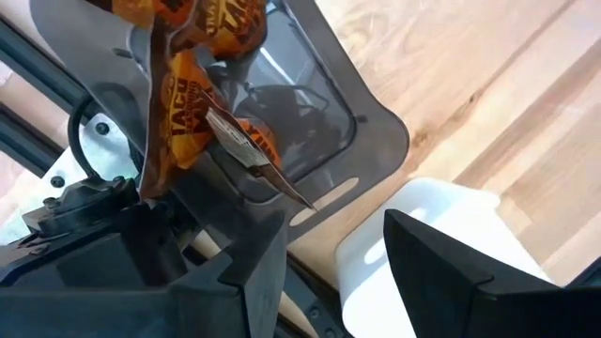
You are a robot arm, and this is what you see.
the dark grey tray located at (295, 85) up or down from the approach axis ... up
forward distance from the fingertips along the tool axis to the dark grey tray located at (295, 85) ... 16.5cm
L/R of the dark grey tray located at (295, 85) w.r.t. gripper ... left
